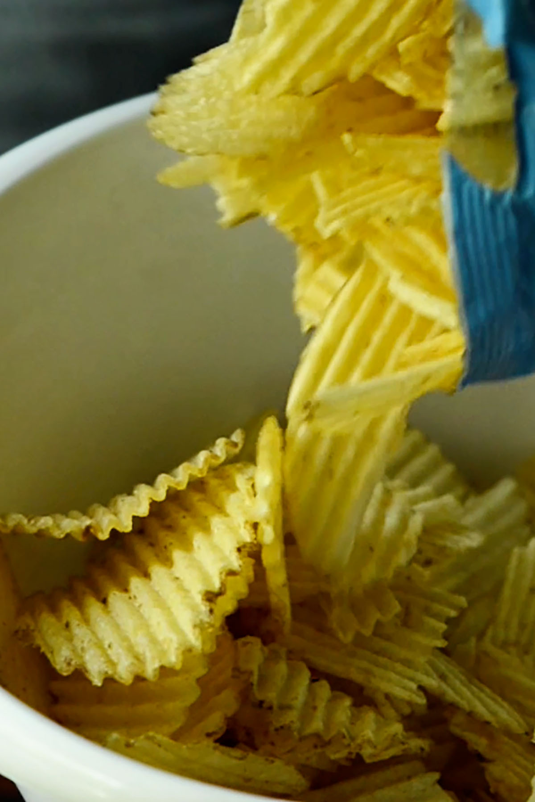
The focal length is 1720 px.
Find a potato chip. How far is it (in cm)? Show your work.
Location: (154, 586)
Endpoints: (56, 668), (253, 505)
Size in the image = √((253 - 56)² + (668 - 505)²) = 256 px
Real size ≈ 5.0 cm
Depth = focal length · real size / size in the image = 1720 · 5.0 / 256 = 33.6 cm
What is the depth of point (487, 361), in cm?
29.9
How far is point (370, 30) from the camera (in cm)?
28.7
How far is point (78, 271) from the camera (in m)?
0.383
